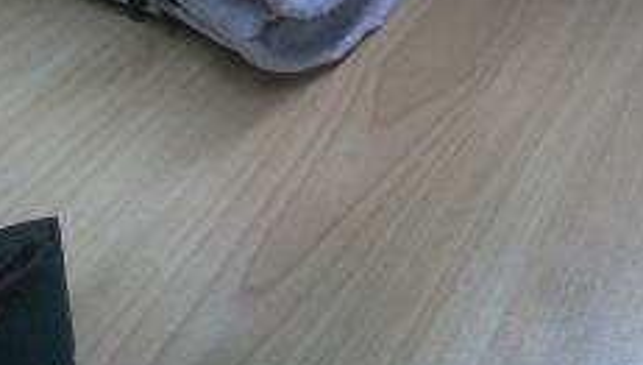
more remote of pixel (608, 107) and pixel (338, 344): pixel (608, 107)
straight-line distance pixel (455, 165) to pixel (563, 344): 0.05m
pixel (608, 107) / pixel (354, 257) distance: 0.09m
pixel (563, 344)/pixel (485, 82) farther from lens: pixel (485, 82)
pixel (455, 165) camera range: 0.15m
